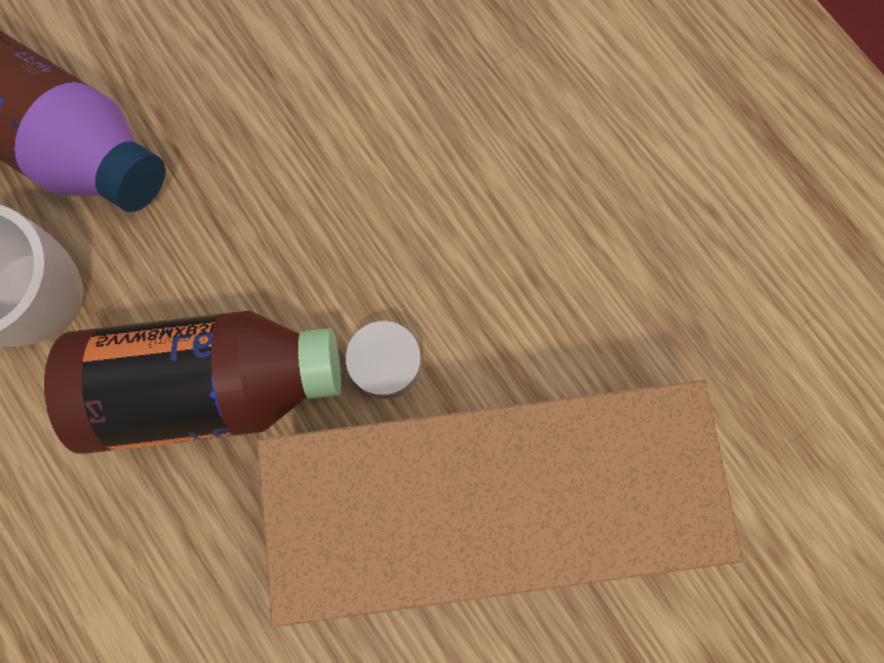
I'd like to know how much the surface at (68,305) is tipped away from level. Roughly 79 deg
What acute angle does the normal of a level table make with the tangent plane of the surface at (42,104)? Roughly 82 deg
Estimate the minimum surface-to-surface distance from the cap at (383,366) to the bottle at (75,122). Roughly 12.2cm
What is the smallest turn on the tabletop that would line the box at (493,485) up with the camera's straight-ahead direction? Roughly 83 deg
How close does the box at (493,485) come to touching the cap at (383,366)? Roughly 1.5cm
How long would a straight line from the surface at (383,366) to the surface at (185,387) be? Roughly 8.4cm
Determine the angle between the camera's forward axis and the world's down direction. Roughly 11 deg
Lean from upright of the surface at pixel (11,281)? Roughly 90 deg
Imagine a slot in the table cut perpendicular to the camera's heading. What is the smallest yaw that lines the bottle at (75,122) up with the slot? Roughly 32 deg
